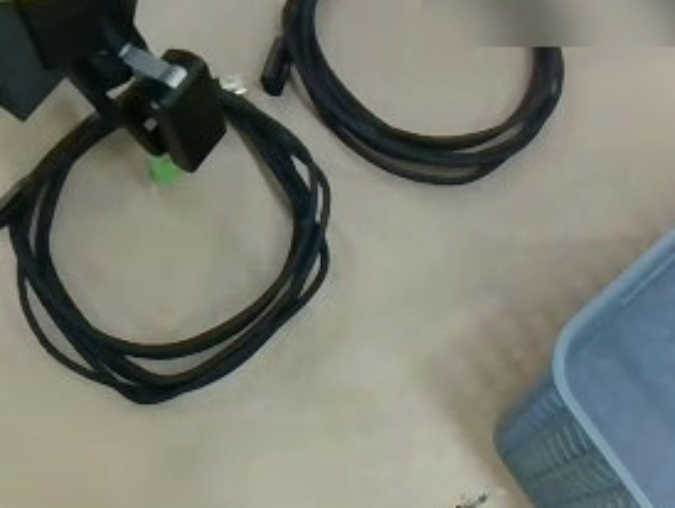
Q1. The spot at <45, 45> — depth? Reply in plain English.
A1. Its depth is about 12.5 in.

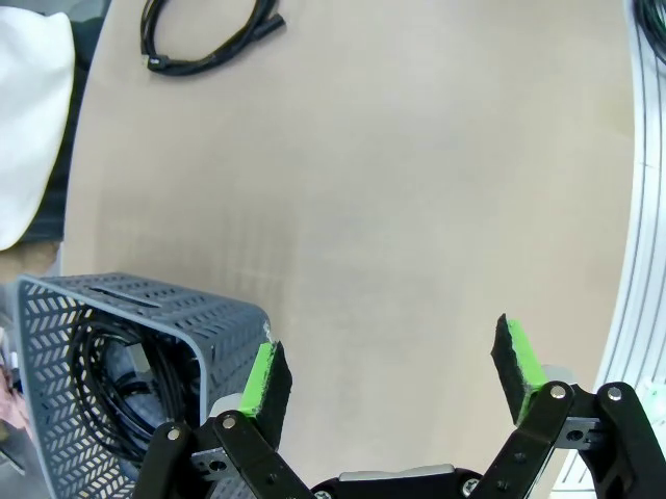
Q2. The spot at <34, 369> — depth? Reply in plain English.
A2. Its depth is about 10.8 in.

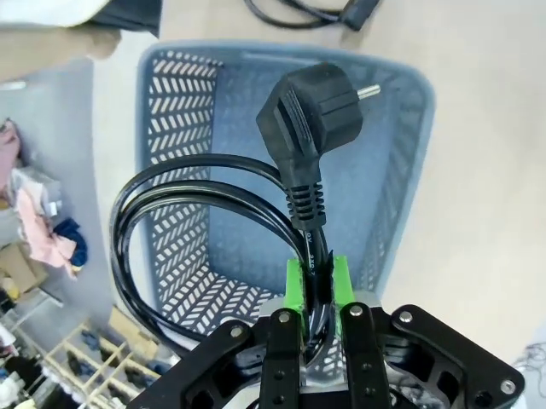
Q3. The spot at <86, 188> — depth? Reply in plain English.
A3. Its depth is about 69.7 in.

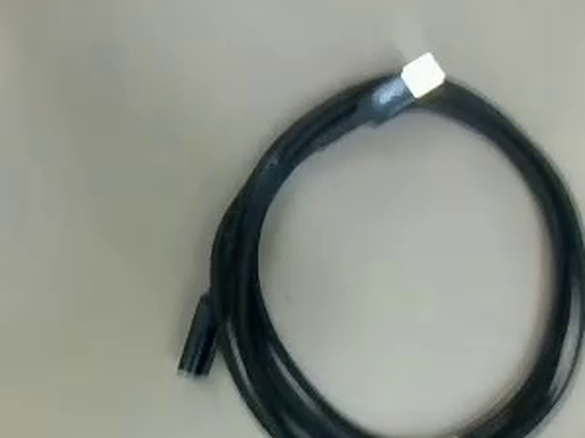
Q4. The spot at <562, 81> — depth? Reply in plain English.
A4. Its depth is about 12.2 in.

